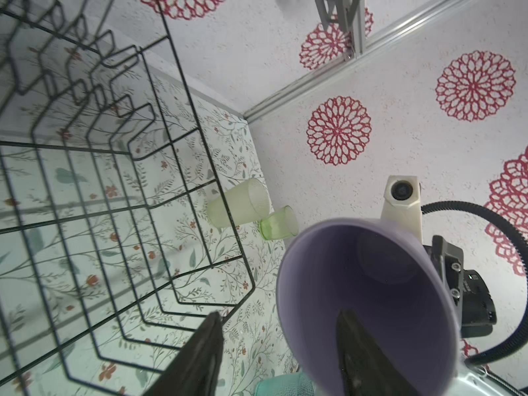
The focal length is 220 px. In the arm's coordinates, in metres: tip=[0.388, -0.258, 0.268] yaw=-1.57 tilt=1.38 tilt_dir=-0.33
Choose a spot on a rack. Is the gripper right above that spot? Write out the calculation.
Rack: at (93, 128)
Spot straight below the gripper: (16, 367)
Gap right in the picture ≈ -0.071 m, after correcting for the viewing angle (in raw pixels, the point is right of the landing spot)
Gap up in the picture ≈ 0.252 m
Picture right, in the arm's axes = (cos(yaw), sin(yaw)) = (cos(-1.57), sin(-1.57)) = (0.001, -1.000)
Picture up, in the arm's axes = (-sin(yaw), cos(yaw)) = (1.000, 0.001)
Move = gap right · picture right + gap up · picture up = -0.071 · (0.001, -1.000) + 0.252 · (1.000, 0.001) = (0.252, 0.071) m
Target = tip + move = (0.388, -0.258) + (0.252, 0.071) = (0.640, -0.187) m
Length of the move = √(0.252² + 0.071²) = 0.262 m
Lined up (within 0.02 m)? 0.262 ≥ 0.02, so no
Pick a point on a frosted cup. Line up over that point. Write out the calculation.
Frosted cup: at (247, 197)
Spot straight below the gripper: (16, 367)
Gap right in the picture ≈ 0.144 m
Gap up in the picture ≈ 0.246 m
Picture right, in the arm's axes = (cos(yaw), sin(yaw)) = (cos(-1.57), sin(-1.57)) = (0.001, -1.000)
Picture up, in the arm's axes = (-sin(yaw), cos(yaw)) = (1.000, 0.001)
Move = gap right · picture right + gap up · picture up = 0.144 · (0.001, -1.000) + 0.246 · (1.000, 0.001) = (0.246, -0.144) m
Target = tip + move = (0.388, -0.258) + (0.246, -0.144) = (0.634, -0.402) m
Length of the move = √(0.246² + (-0.144)²) = 0.285 m
Lined up to begin with (within 0.02 m)? 0.285 ≥ 0.02, so no
